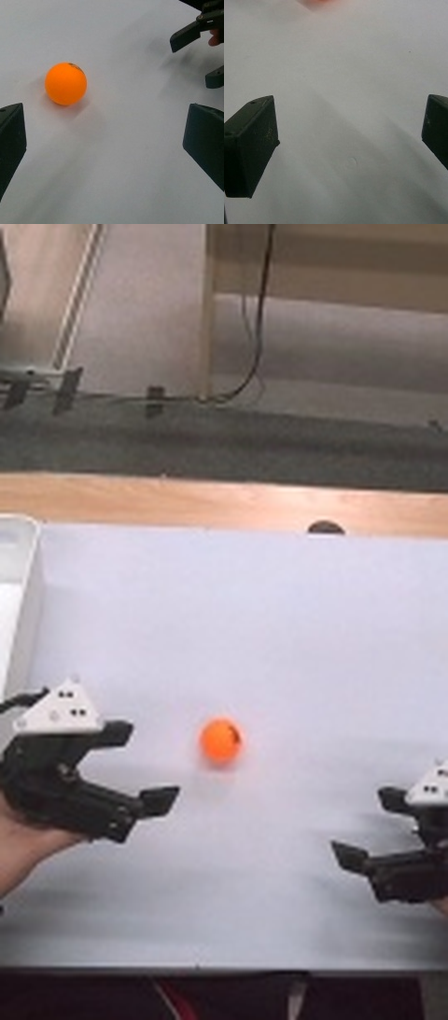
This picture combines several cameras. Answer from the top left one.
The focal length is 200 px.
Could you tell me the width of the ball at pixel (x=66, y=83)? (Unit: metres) 0.039 metres.
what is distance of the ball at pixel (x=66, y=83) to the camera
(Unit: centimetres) 18.0 centimetres.
